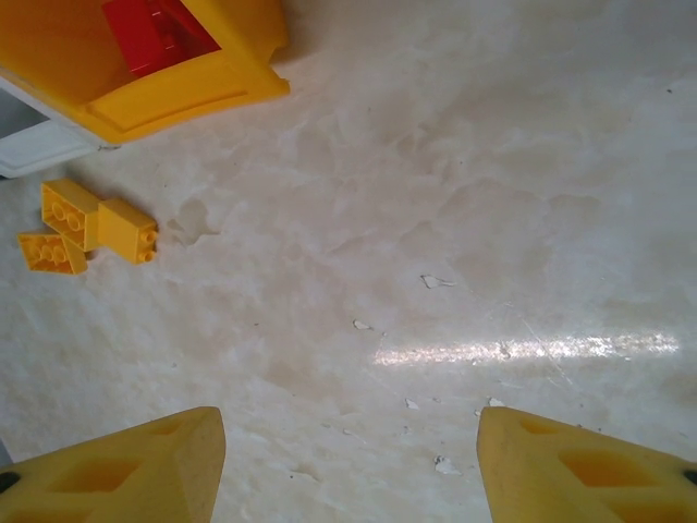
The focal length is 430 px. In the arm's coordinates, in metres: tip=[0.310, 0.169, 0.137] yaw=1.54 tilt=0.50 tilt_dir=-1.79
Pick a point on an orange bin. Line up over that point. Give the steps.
Orange bin: pixel (59, 49)
Spot straight below the gripper: (479, 256)
Error right in the picture ≈ -0.195 m
Error up in the picture ≈ 0.092 m
Picture right, in the arm's axes = (cos(yaw), sin(yaw)) = (cos(1.54), sin(1.54)) = (0.031, 1.000)
Picture up, in the arm's axes = (-sin(yaw), cos(yaw)) = (-1.000, 0.031)
Move = error right · picture right + error up · picture up = -0.195 · (0.031, 1.000) + 0.092 · (-1.000, 0.031) = (-0.098, -0.192) m
New position = tip + move = (0.310, 0.169) + (-0.098, -0.192) = (0.212, -0.023) m
Distance to move = √((-0.098)² + (-0.192)²) = 0.216 m
Already lined up (within 0.02 m)? 0.216 ≥ 0.02, so no
